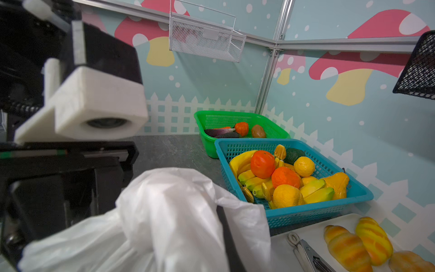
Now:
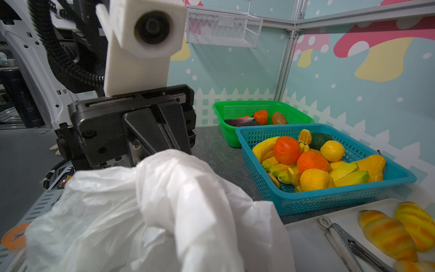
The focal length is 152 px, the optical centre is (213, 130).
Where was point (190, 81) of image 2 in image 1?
[172, 87]
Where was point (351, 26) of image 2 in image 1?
[324, 53]
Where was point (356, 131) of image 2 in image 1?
[326, 148]
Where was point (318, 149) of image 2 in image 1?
[292, 164]
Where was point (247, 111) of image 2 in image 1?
[228, 122]
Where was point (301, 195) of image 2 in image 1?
[273, 212]
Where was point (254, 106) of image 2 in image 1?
[235, 117]
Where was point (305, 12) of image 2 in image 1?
[286, 34]
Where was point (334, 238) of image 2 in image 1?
[301, 254]
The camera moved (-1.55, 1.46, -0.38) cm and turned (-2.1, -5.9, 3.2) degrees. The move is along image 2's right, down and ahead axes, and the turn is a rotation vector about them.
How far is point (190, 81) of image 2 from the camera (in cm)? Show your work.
Match in image 1: (172, 87)
Lens distortion: small
Corrected for the turn = (172, 87) rotated by (2.1, 5.9, -3.2) degrees = (186, 84)
Disparity in x = 186 - 190 = -4 px, too small to triangulate
Depth ≈ 68.2 cm
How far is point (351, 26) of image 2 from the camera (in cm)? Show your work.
Match in image 1: (324, 53)
Lens distortion: small, but non-square pixels can throw off triangulation
Depth ≈ 48.6 cm
